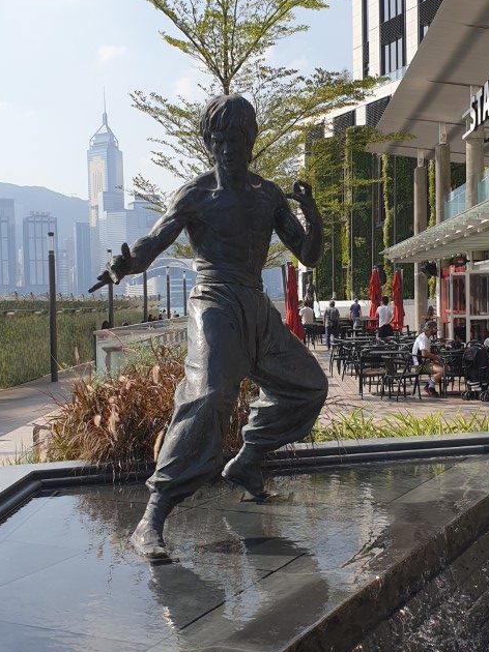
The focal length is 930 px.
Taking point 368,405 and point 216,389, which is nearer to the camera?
point 216,389

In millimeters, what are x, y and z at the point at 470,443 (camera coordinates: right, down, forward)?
(1690, 878, 6909)

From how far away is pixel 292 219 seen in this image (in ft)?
16.8

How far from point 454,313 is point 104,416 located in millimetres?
17818

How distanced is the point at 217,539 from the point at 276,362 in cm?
101

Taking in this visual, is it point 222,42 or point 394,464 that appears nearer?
point 394,464

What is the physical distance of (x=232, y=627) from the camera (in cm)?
324

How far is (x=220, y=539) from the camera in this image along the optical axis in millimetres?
4521

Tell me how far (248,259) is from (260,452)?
1111 millimetres

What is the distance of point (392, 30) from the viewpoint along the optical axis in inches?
2175

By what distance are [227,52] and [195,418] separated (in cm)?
1667

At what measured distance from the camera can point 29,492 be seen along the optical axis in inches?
223

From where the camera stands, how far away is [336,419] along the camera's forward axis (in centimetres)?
846

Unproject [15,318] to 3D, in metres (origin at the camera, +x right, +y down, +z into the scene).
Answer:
(-5.62, -0.19, 22.68)

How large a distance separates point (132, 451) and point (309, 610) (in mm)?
3097

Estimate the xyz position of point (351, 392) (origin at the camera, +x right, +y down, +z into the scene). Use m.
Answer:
(1.86, 1.16, 16.06)

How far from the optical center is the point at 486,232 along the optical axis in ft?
57.4

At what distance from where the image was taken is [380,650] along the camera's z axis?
353 cm

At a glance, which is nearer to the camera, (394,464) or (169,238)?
(169,238)

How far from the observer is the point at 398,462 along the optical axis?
6.57m

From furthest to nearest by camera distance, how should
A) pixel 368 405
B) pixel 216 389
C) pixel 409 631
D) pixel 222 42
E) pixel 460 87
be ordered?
pixel 460 87, pixel 222 42, pixel 368 405, pixel 216 389, pixel 409 631

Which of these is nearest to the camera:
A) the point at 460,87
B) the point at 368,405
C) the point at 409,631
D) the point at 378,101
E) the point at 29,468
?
the point at 409,631

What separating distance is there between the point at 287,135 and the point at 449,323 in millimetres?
6510
